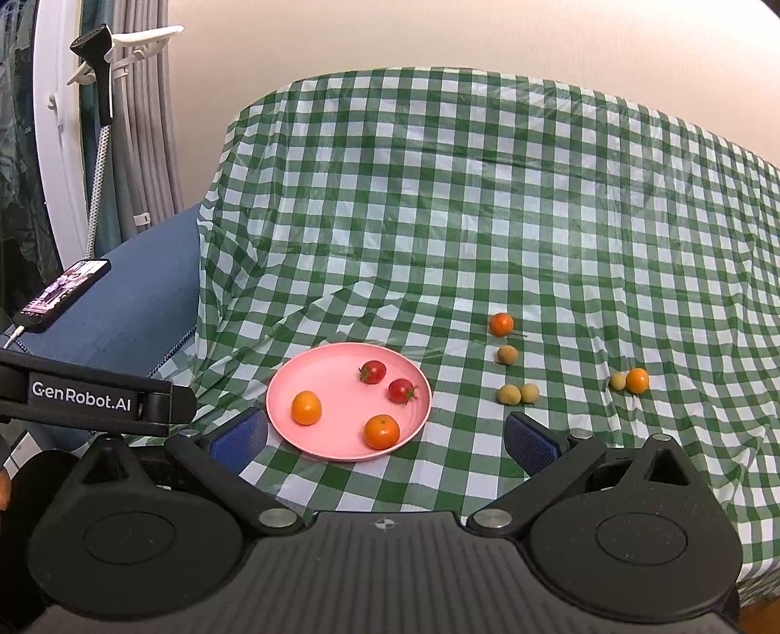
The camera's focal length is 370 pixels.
I'm about to grab the small orange tomato at (x=380, y=432). How wide is it? Answer: Somewhere near 0.038 m.
Tell me if the plate would slide into a 0.4 m opening without touching the sides. True or false? Answer: True.
Please tell me whether the plate or the small orange tomato at (x=380, y=432) is farther from the camera. Answer: the plate
Find the real distance, not the image one, between the small orange tomato at (x=380, y=432) and the green checked cloth at (x=388, y=208). Answer: About 0.461 m apart.
